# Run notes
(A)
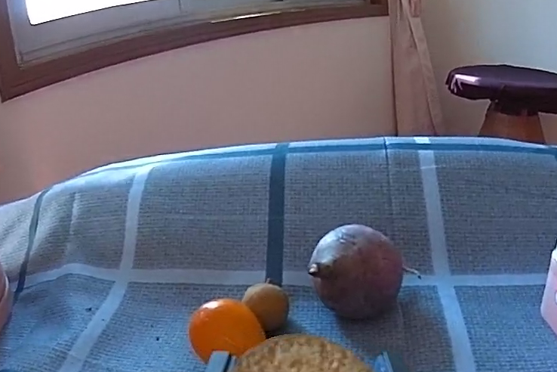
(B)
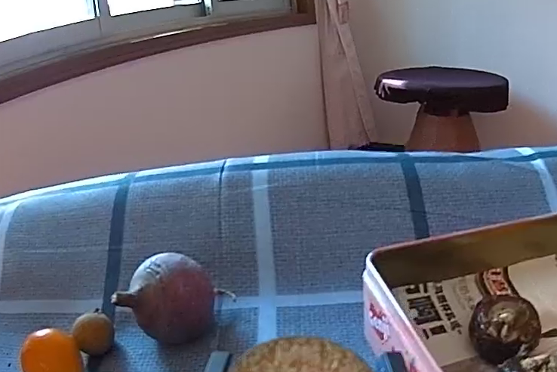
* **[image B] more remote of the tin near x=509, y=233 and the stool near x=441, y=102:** the stool
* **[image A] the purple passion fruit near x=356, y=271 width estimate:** 51 millimetres
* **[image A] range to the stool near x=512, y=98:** 1707 millimetres
